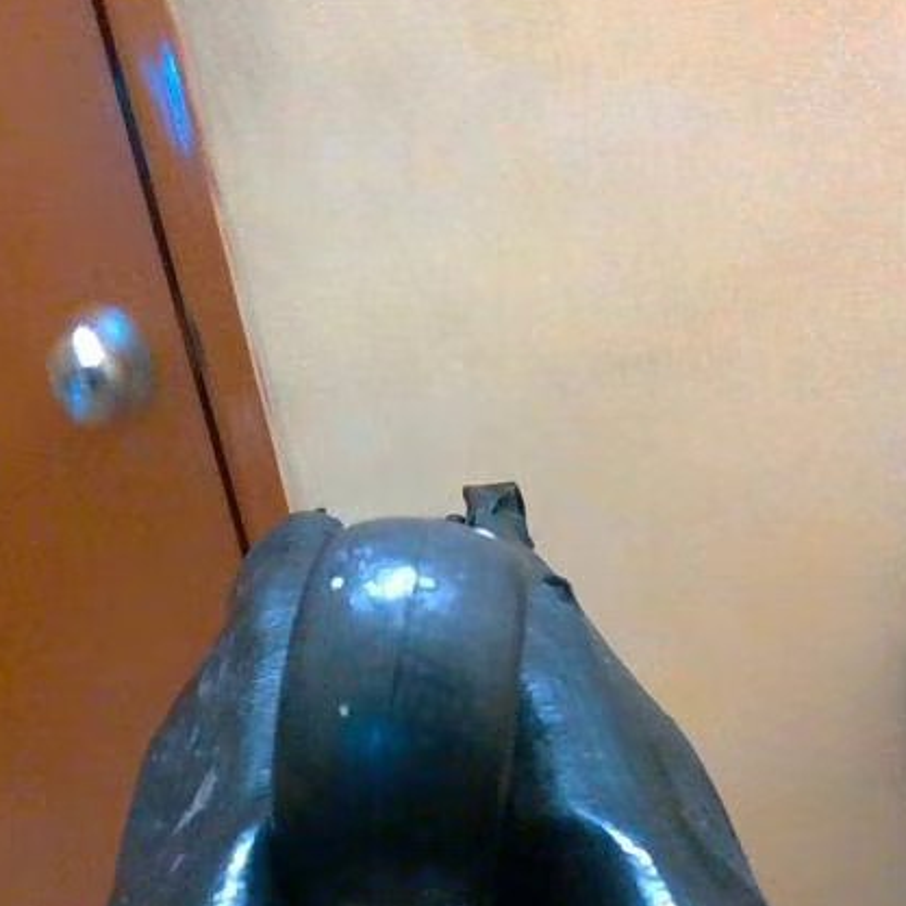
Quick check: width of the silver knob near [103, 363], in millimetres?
64 millimetres.
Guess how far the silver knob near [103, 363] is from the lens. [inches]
22.2 inches.
